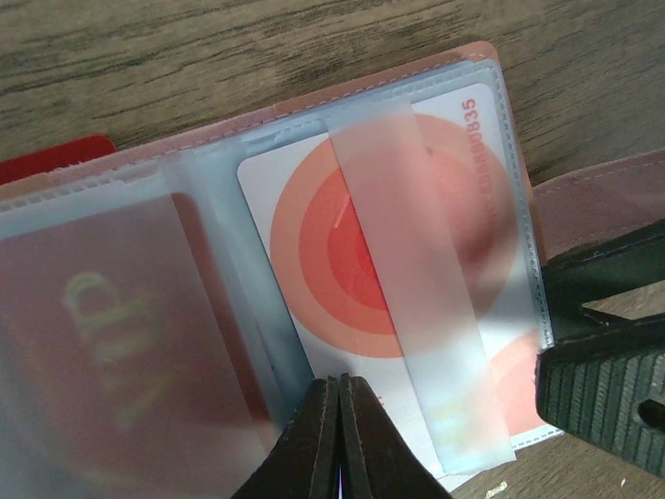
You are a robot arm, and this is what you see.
How far apart are the spot at (96, 334) and the spot at (329, 62) in real space, point to point in centimeters? Tell me briefly.
Answer:
Around 7.2 cm, point to point.
Can you tell how far the spot at (459, 340) is from the camera in centimeters? Answer in a sentence.
Answer:
Its depth is about 9.4 cm.
Find the distance between the spot at (223, 173) and the camera. Answer in centimeters. Tell me briefly.
Answer:
7.7 cm or so.
What's the z-distance of the spot at (523, 230) from the camera in centimeters? Answer in a sentence.
Answer:
I'd estimate 9.0 cm.
Say how far the spot at (459, 340) is from the spot at (223, 173). Answer in centimeters. Tell me briefly.
Answer:
Around 6.3 cm, point to point.
At what distance from the camera does the spot at (96, 334) appear in centimeters? Tell me briefly.
Answer:
7.2 cm, roughly.
In the actual world, the spot at (640, 251) is how far from the spot at (523, 230) in centimeters? Tell me briefly.
Answer:
Close to 2.6 cm.
Please report the distance between the lens and the spot at (329, 62). Answer in centimeters. Answer in a sentence.
Answer:
The depth is 9.0 cm.
